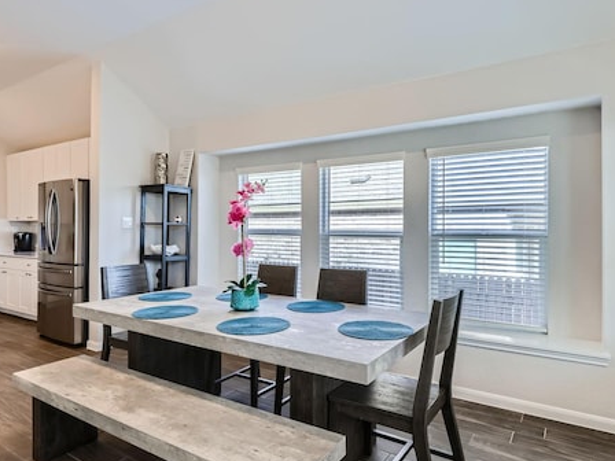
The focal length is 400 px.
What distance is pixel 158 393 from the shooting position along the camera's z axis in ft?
6.73

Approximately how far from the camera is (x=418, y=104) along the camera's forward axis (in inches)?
126

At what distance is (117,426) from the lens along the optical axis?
69.9 inches

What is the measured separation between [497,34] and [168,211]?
3.86 metres

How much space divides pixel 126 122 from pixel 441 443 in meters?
4.29

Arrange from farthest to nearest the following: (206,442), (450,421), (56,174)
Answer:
1. (56,174)
2. (450,421)
3. (206,442)

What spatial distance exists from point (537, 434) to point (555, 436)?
100mm

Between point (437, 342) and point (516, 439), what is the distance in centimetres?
132

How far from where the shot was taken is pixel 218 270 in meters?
4.98

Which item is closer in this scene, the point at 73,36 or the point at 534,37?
the point at 534,37

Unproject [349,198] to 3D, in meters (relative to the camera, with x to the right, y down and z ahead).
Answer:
(0.42, -0.32, 3.90)

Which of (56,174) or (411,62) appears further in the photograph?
(56,174)

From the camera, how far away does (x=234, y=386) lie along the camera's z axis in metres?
3.32

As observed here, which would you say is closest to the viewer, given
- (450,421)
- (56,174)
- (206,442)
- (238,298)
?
(206,442)

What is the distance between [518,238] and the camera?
298 centimetres

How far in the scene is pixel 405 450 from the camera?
1890 millimetres

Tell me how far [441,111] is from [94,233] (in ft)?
11.9

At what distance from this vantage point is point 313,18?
3.01 meters

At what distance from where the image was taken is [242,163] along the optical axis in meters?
4.72

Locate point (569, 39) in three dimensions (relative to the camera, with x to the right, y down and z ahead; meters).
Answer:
(1.72, -1.26, 2.53)

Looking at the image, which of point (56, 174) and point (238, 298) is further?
point (56, 174)

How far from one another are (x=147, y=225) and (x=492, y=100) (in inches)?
150

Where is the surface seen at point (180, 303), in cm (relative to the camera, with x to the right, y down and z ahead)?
(-84, 49, 269)
